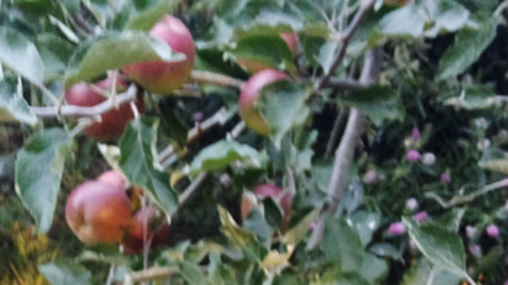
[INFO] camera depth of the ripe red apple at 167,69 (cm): 74.1
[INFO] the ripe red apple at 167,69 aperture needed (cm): 5.9
